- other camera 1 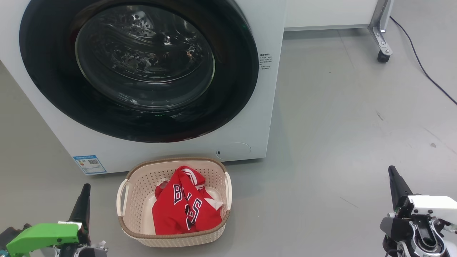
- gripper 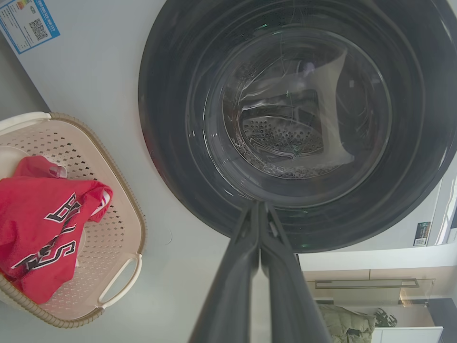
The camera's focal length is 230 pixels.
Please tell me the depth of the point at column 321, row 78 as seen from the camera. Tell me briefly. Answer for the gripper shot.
The depth is 334 millimetres.

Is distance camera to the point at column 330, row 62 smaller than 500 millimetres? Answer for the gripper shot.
yes

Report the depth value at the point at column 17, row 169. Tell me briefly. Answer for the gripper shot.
372 millimetres or so.

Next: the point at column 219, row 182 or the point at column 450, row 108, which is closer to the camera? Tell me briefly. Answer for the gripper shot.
It's the point at column 450, row 108.

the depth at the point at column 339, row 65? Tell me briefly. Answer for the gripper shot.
That's 317 millimetres.

